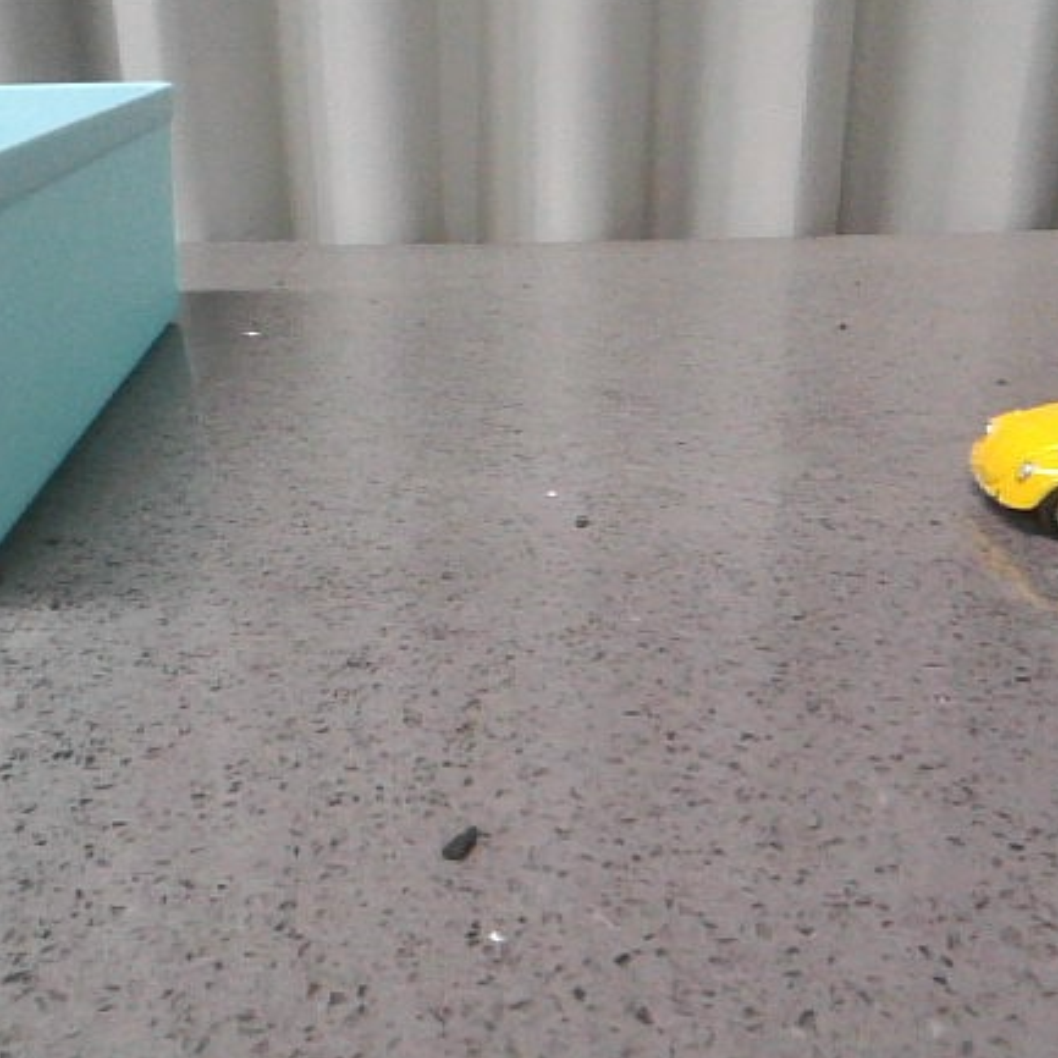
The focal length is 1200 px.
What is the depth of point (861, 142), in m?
0.78
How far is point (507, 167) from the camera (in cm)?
78.0
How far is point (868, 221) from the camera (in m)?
0.79
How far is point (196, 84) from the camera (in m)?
0.71
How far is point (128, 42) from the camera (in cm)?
69.4
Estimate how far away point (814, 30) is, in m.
0.69
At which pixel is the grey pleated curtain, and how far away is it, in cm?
(323, 94), 71.0 cm
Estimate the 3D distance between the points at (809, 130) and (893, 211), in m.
0.10
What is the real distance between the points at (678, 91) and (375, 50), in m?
0.20
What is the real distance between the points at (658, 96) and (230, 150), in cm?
27.4
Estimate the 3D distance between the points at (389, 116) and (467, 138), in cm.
8.3
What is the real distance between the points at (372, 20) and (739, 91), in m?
0.22
